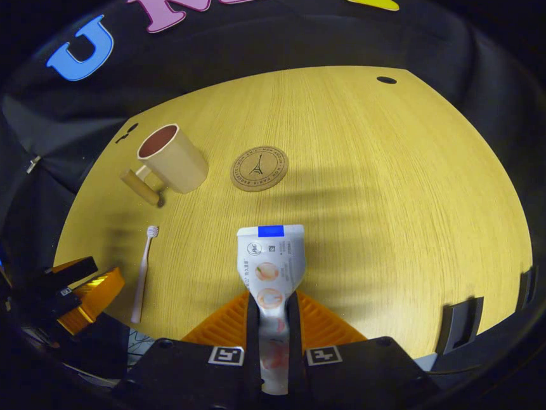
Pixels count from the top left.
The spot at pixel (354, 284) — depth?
approx. 17.2 centimeters
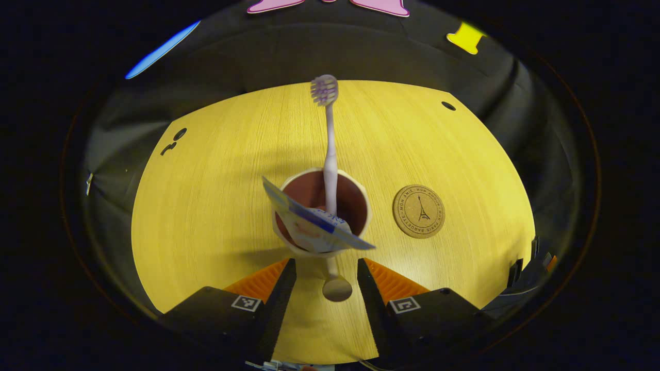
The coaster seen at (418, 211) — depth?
approx. 22.1 centimeters
